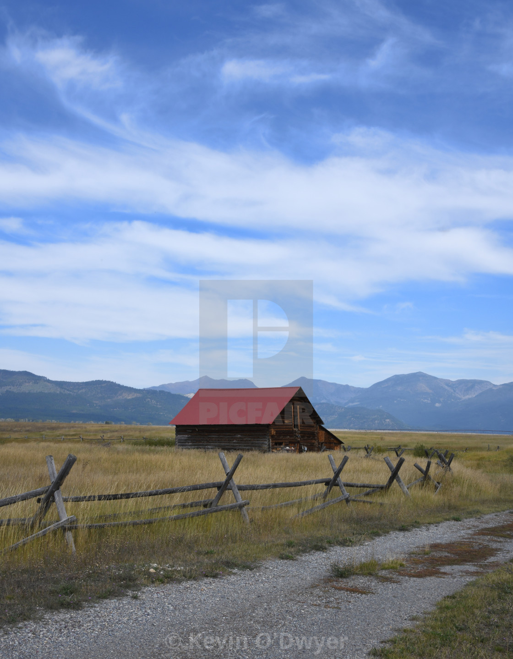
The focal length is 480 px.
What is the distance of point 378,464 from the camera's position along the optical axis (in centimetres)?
2284

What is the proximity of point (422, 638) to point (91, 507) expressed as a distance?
21.8ft

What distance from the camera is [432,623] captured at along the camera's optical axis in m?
5.42

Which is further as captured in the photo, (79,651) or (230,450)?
(230,450)

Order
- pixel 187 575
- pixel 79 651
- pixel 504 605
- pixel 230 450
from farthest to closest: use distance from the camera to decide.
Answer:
1. pixel 230 450
2. pixel 187 575
3. pixel 504 605
4. pixel 79 651

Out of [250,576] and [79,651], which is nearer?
[79,651]

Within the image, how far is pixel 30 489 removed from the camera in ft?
38.0

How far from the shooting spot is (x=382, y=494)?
14969mm

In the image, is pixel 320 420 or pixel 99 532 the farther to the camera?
pixel 320 420

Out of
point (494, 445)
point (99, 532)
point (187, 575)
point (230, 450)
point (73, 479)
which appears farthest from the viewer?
point (494, 445)

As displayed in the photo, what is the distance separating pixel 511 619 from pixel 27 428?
85.9 metres

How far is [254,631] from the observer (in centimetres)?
523

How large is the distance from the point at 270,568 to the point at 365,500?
6.44 metres

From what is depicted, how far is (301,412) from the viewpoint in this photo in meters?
39.1

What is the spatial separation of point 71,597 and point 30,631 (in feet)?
3.01

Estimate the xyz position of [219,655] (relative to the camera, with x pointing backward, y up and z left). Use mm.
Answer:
(-4613, -3134, 359)

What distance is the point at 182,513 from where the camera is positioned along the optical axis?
9.55m

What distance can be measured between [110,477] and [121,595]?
773 cm

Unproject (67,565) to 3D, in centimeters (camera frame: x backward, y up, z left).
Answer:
(-704, -346, 278)

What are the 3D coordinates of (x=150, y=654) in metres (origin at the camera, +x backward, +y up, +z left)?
(-4.62, -3.13, 1.03)

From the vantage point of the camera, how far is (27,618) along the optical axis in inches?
207

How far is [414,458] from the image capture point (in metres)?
25.6

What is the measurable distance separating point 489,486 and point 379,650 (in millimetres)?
16271
